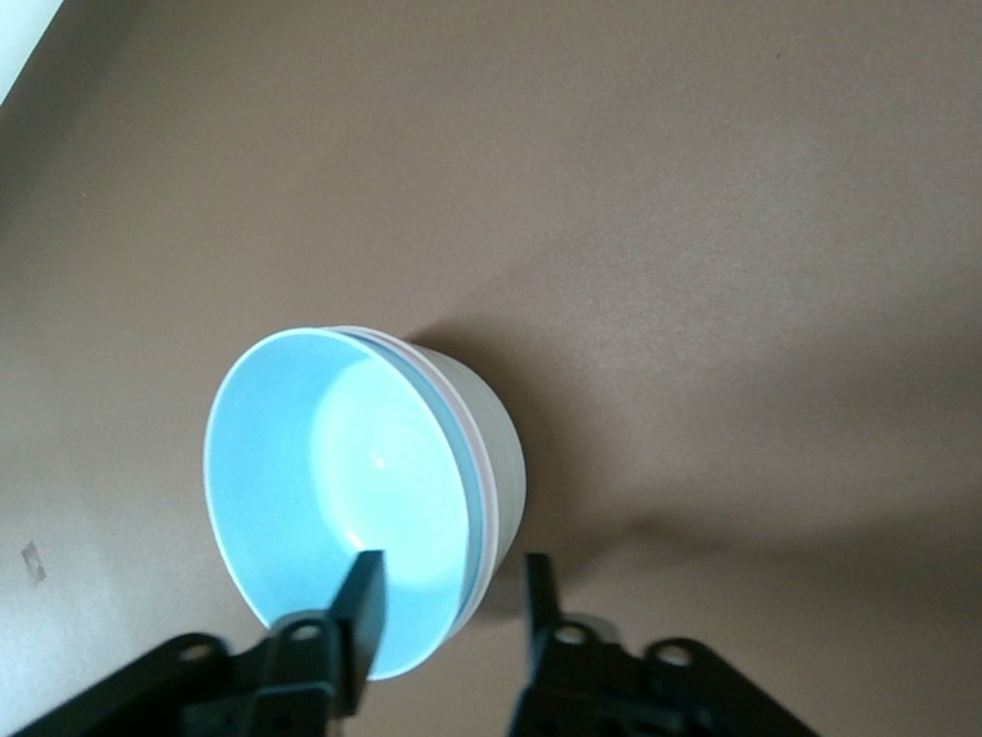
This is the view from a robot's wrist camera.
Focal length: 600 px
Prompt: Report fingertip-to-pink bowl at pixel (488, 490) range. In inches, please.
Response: 1.5 in

